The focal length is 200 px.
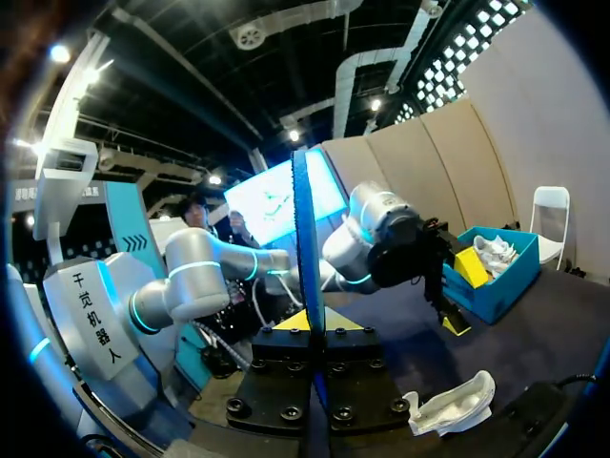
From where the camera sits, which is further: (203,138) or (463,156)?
(203,138)

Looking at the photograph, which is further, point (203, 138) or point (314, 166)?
point (203, 138)

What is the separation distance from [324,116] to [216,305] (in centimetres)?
616.8

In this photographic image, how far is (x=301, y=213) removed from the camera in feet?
0.264

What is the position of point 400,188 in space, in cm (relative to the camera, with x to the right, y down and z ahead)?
(97.4, -55.1, 220.7)

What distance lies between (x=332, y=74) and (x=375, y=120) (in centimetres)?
233.0

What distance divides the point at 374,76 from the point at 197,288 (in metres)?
5.785

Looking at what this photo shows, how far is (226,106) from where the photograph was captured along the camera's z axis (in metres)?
3.363

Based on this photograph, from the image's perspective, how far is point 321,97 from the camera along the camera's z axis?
438.3 centimetres

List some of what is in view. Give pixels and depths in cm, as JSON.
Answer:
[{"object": "insole", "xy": [303, 239], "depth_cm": 8.1}]

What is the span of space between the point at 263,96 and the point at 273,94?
0.232 metres

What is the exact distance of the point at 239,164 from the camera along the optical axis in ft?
17.268

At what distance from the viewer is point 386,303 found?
31.31 inches

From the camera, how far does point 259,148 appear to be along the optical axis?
524.0 cm

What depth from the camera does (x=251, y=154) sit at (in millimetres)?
5160

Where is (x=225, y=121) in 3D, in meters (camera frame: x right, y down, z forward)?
(-2.148, -2.600, 3.726)

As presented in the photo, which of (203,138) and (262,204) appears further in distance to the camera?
(203,138)

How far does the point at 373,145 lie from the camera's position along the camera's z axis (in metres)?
2.177
